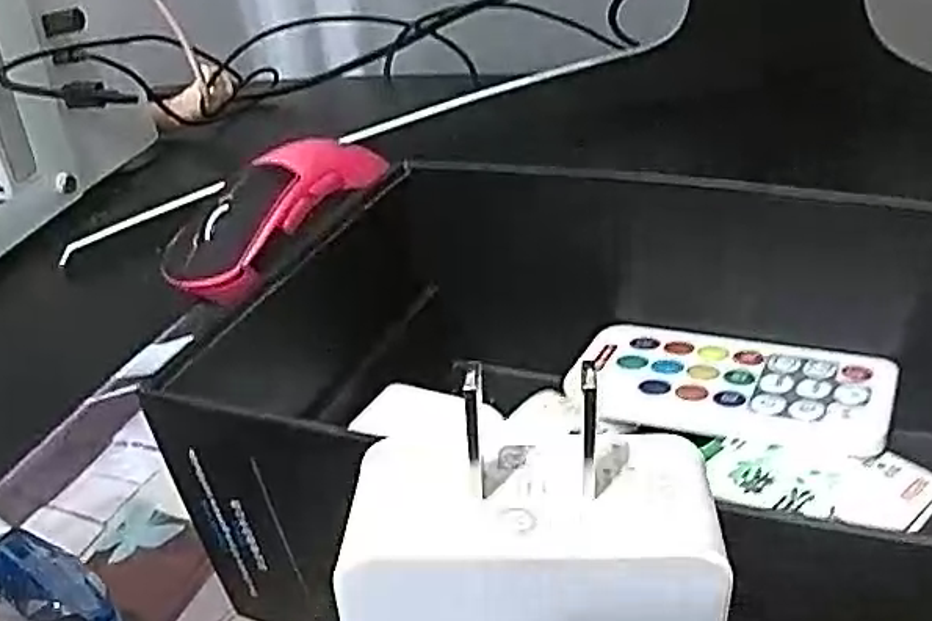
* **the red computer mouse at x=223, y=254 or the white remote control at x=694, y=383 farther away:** The red computer mouse.
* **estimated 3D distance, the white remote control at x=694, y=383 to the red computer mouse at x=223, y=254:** 20.5cm.
